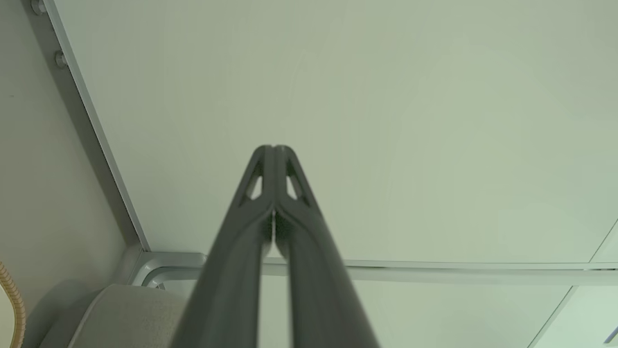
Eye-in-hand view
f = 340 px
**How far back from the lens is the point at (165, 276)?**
Roughly 0.962 metres

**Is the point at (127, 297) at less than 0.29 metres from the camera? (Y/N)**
N

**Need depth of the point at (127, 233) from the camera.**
Roughly 0.929 metres

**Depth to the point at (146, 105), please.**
Roughly 0.627 metres

